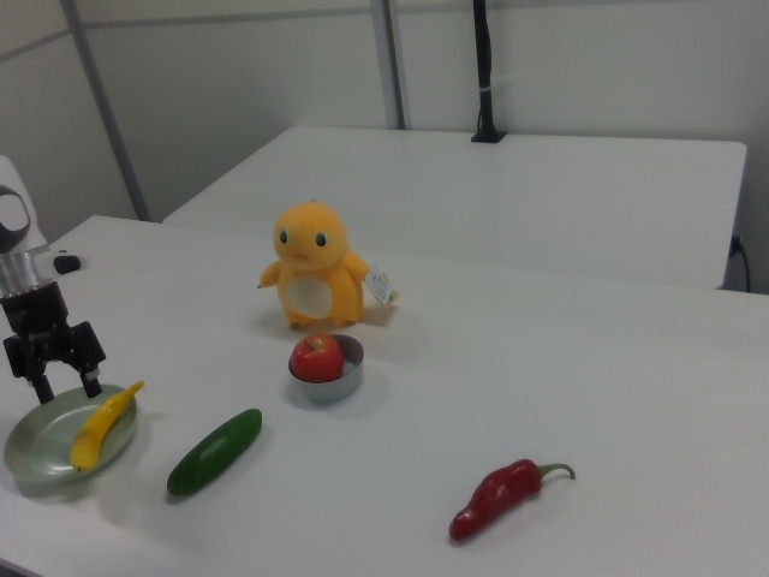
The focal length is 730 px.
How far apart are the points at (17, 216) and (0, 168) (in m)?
0.08
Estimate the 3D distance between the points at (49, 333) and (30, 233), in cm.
13.7
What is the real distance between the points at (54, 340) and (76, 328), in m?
0.04
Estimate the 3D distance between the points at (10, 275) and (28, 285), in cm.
2.8
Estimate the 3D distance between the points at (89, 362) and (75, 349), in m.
0.05
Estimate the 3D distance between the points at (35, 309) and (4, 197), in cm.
16.2
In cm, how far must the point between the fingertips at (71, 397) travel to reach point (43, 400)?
4.5
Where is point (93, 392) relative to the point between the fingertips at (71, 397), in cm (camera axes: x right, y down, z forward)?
4.2, -1.1, -2.8
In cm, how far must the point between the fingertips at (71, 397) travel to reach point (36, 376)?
5.9
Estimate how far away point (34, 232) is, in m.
0.97
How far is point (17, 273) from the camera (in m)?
0.95
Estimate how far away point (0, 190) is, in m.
0.88
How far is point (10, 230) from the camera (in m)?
0.88
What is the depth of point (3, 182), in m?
0.93
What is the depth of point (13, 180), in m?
0.95
